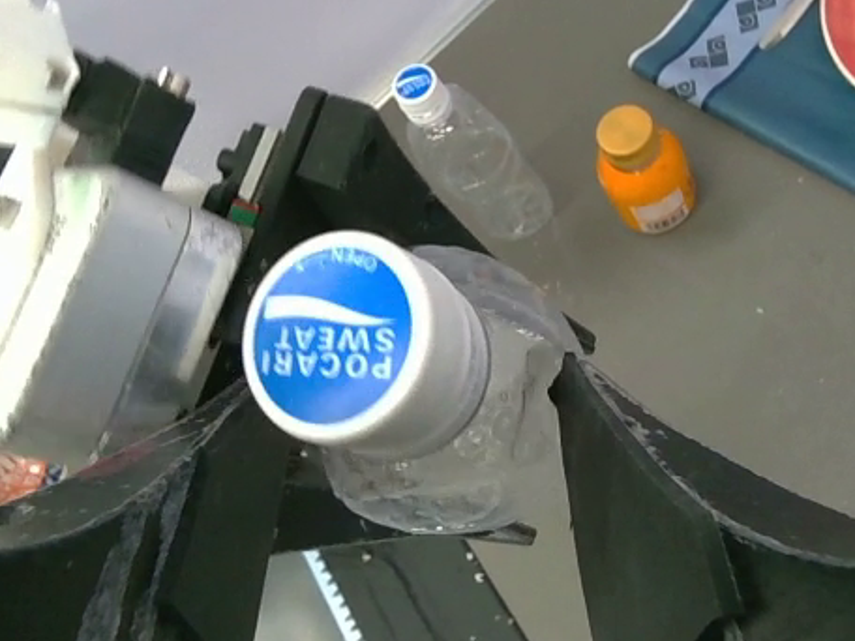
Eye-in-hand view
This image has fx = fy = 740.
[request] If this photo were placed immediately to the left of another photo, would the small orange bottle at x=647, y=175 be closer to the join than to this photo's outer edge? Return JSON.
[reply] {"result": "yes"}
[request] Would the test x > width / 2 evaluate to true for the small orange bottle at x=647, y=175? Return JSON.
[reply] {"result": "yes"}
